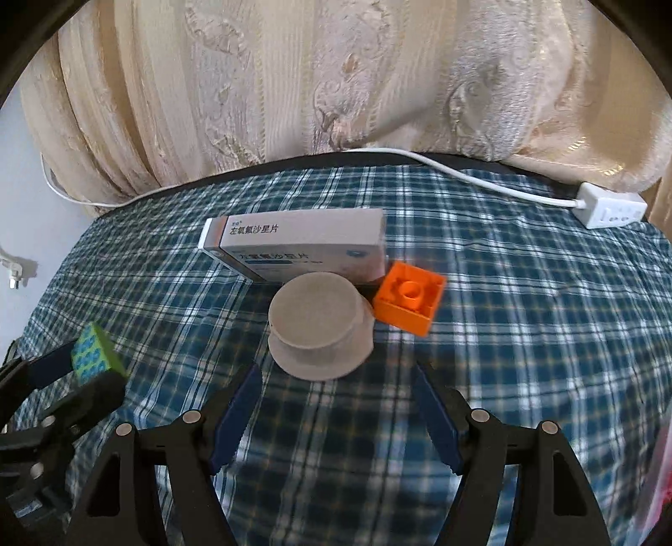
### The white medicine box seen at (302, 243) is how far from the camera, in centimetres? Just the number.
11.6

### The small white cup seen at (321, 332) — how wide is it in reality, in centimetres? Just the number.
5.6

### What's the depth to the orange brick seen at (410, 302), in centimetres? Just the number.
13.1

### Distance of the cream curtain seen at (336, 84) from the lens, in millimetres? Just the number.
222

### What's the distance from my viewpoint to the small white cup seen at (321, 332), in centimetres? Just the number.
12.7

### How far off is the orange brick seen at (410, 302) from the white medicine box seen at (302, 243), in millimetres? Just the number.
62

